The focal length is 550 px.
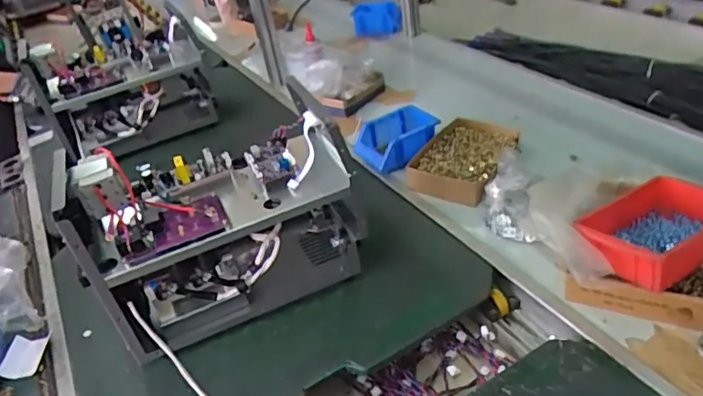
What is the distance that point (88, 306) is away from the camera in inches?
40.59

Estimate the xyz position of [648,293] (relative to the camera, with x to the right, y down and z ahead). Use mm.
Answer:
(386, 124, 720)

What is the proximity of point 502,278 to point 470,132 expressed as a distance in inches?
15.09

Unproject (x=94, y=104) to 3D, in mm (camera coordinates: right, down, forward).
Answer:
(-572, -207, 1235)

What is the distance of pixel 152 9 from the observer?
7.635 feet

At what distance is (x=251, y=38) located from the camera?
1835 mm

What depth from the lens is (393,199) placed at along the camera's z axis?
3.350ft

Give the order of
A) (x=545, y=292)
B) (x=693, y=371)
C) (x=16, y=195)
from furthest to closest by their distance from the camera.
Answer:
(x=16, y=195)
(x=545, y=292)
(x=693, y=371)

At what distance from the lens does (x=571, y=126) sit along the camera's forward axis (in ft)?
4.05

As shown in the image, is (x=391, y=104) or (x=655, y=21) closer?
(x=391, y=104)

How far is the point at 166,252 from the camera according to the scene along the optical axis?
705mm

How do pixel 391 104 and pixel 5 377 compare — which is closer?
pixel 5 377

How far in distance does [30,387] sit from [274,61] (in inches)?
35.53

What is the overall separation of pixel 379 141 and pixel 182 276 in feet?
1.78

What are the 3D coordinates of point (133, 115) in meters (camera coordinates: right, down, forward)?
(-0.505, -0.192, 1.280)

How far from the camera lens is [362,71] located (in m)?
1.32

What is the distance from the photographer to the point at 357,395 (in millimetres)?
799

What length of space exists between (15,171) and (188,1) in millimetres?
1182

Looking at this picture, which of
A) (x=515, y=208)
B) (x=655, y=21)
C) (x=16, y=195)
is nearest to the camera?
(x=515, y=208)

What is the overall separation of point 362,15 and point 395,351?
1198mm

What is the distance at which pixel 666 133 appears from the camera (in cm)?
112.3

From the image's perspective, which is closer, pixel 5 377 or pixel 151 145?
pixel 5 377

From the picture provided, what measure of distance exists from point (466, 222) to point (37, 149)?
119.1cm
